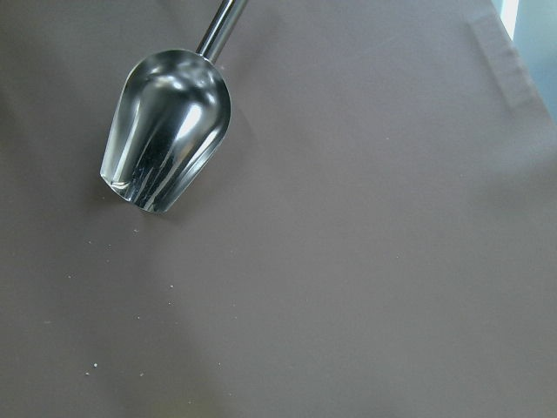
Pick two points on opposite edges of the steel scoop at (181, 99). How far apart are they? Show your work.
Physical size ≈ 9.4 cm
Edges: (125, 81), (230, 116)
Size in the image = √((230 - 125)² + (116 - 81)²) = 111 px
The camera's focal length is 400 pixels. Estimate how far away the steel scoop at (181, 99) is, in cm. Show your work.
Distance = focal length × physical size / size in the image = 400 × 9.4 / 111 = 33.9 cm
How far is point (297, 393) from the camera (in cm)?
38.7
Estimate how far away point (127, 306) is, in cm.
38.2
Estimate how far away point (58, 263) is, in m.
0.379
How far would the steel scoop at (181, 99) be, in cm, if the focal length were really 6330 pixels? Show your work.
Distance = focal length × physical size / size in the image = 6330 × 9.4 / 111 = 536.1 cm
